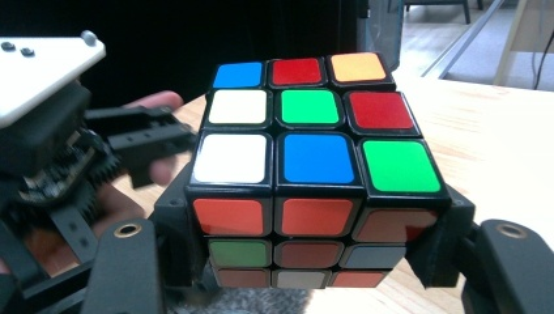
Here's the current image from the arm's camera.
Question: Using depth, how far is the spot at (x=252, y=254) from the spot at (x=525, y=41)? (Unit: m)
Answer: About 1.628 metres.

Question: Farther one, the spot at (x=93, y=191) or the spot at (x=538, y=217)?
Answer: The spot at (x=538, y=217).

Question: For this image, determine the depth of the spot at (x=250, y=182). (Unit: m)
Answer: About 0.067 metres.

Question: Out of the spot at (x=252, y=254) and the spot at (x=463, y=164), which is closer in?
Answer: The spot at (x=252, y=254).

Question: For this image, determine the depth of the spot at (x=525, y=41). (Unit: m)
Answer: About 1.200 metres.

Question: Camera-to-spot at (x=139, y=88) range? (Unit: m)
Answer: About 1.039 metres.

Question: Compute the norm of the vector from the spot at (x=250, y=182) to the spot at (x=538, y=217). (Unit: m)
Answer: About 0.285 metres.

